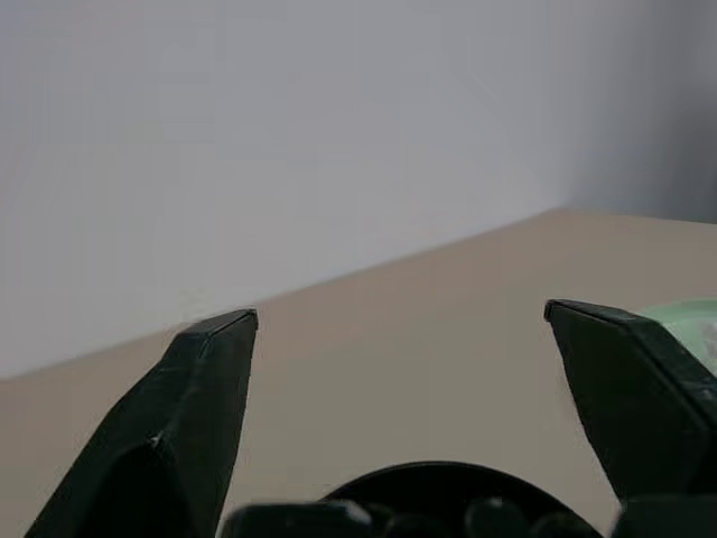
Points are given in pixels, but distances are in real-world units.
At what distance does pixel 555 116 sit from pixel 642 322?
874mm

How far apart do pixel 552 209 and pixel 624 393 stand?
89.3 cm

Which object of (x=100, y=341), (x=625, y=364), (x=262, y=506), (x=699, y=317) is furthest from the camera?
(x=100, y=341)

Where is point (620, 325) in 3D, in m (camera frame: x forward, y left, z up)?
(0.076, -0.045, -0.009)

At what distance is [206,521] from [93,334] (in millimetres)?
553

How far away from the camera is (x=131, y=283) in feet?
1.766

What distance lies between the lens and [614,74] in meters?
0.872

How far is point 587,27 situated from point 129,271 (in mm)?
884

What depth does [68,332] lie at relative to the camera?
517 mm

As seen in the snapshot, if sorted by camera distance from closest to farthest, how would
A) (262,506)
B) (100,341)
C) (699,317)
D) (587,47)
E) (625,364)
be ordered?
(262,506) < (625,364) < (699,317) < (100,341) < (587,47)

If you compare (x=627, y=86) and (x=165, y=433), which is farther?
(x=627, y=86)

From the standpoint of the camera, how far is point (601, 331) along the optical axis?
8.0 cm

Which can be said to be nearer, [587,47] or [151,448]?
[151,448]

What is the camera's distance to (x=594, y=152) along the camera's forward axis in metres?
0.906

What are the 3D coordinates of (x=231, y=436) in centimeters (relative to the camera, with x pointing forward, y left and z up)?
(8.0, 2.3, -3.0)

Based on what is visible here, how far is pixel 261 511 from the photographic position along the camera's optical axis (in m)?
0.050

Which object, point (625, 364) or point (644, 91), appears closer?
point (625, 364)

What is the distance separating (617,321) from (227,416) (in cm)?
7.1

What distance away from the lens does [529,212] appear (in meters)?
0.855

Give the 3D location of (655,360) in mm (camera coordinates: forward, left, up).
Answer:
(67, -45, -14)

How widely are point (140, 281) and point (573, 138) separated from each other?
81.3 centimetres

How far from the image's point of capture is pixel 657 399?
6.5cm

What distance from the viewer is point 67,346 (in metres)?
0.519
